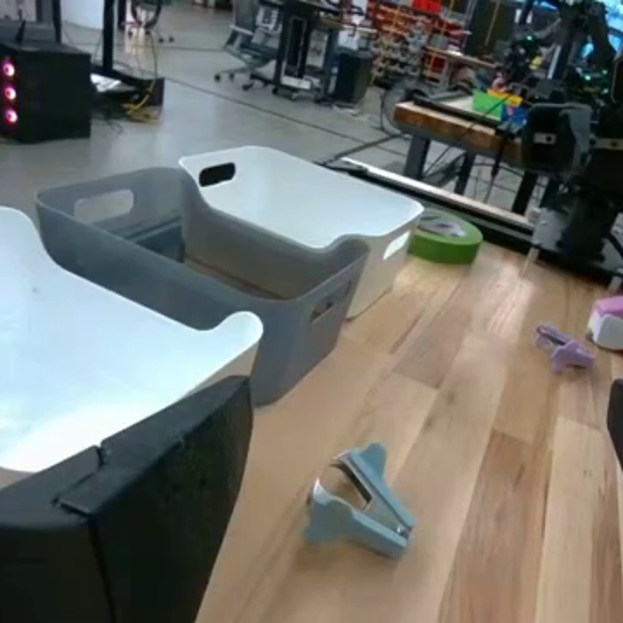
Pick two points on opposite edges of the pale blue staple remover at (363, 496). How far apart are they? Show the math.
True span ~ 5.0 cm
Opposite edges: (355, 541), (374, 444)
Apparent span = sqrt((374 - 355)**2 + (541 - 444)**2) = 99 px
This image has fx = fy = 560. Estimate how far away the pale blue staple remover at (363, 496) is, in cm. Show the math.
Depth = focal length * true span / apparent span = 560 * 5.0 / 99 = 28.3 cm
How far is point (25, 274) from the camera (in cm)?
33.4
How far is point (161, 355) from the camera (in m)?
0.315
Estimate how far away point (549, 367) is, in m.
0.489
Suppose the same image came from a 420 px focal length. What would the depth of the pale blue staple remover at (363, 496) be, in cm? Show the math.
Depth = focal length * true span / apparent span = 420 * 5.0 / 99 = 21.2 cm
